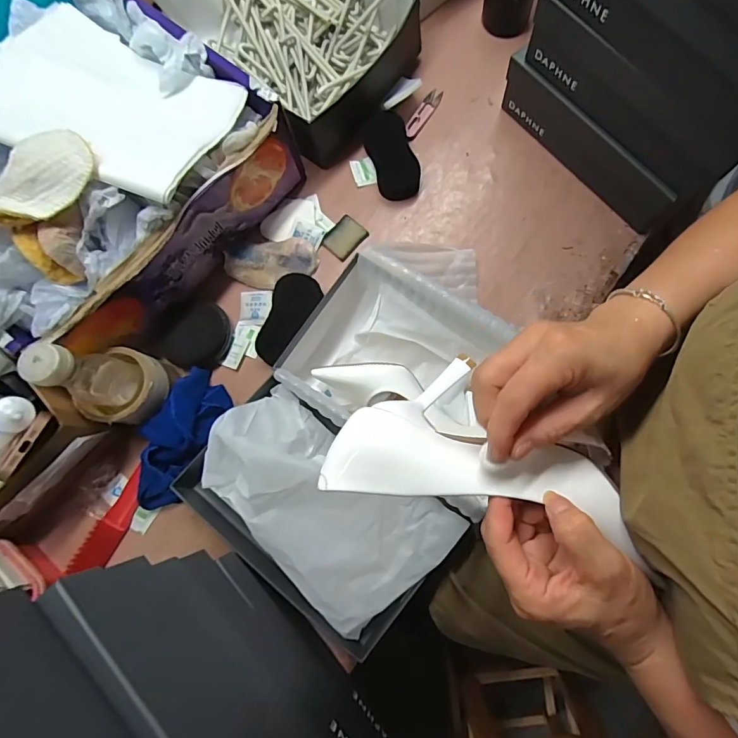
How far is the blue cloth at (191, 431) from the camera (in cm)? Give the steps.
Endpoints: (209, 373), (138, 500)
Physical size ~ 18.4 cm
Apparent size = sqrt((209 - 138)**2 + (500 - 373)**2) = 145 px
Focal length ~ 440 px
Depth = focal length * physical size / apparent size = 440 * 18.4 / 145 = 55.8 cm
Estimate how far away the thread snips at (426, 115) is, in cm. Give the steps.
Endpoints: (441, 90), (408, 139)
Physical size ~ 9.3 cm
Apparent size = sqrt((441 - 408)**2 + (139 - 90)**2) = 59 px
Depth = focal length * physical size / apparent size = 440 * 9.3 / 59 = 69.4 cm
